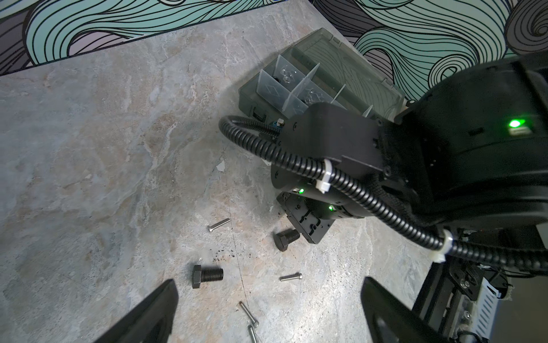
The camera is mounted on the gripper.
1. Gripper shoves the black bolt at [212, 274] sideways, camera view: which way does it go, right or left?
left
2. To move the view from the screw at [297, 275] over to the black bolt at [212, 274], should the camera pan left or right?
left
